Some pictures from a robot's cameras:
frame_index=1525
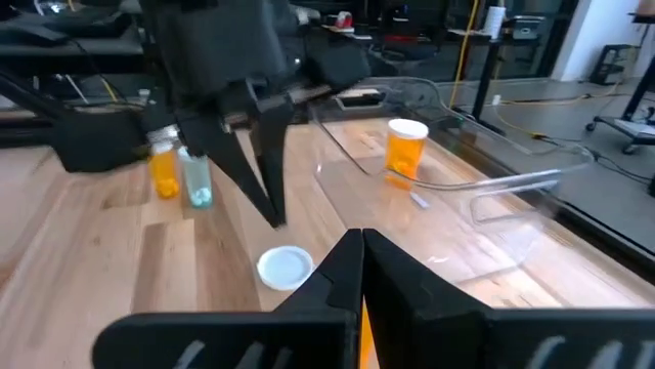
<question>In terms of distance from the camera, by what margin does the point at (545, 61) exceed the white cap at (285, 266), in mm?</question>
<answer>4068 mm</answer>
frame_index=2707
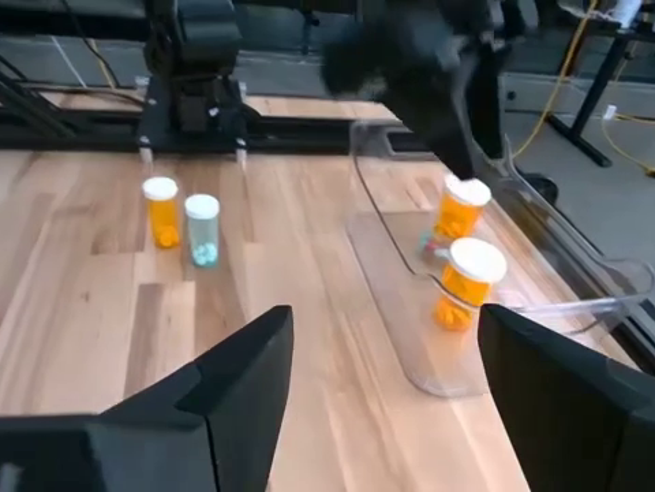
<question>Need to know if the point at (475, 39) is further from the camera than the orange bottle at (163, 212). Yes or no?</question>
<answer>no</answer>
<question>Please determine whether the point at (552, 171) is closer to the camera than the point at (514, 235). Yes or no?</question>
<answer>no</answer>
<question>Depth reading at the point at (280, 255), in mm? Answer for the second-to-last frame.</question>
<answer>284 mm</answer>
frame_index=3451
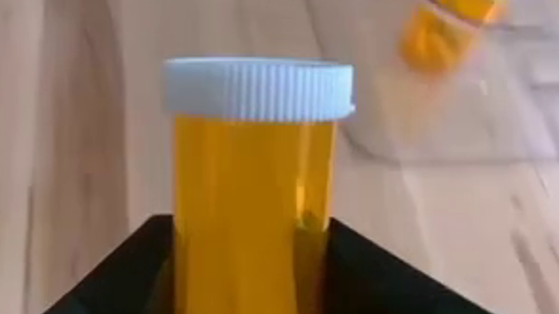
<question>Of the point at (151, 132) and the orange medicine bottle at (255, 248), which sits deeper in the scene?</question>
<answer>the point at (151, 132)</answer>
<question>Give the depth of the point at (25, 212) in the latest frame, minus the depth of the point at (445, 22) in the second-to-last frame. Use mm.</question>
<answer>36 mm</answer>
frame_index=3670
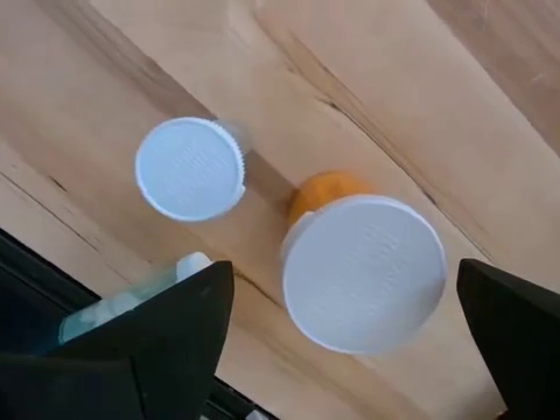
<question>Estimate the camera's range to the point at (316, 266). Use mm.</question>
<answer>95 mm</answer>
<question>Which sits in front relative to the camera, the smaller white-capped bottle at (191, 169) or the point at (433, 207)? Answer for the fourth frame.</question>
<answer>the smaller white-capped bottle at (191, 169)</answer>
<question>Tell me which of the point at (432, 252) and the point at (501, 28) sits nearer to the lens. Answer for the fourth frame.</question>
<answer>the point at (432, 252)</answer>
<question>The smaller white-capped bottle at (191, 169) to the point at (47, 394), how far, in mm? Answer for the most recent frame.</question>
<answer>61 mm</answer>
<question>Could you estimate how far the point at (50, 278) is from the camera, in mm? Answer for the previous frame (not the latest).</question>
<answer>244 mm</answer>
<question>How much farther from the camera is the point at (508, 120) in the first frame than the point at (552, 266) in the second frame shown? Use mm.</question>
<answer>2658 mm</answer>
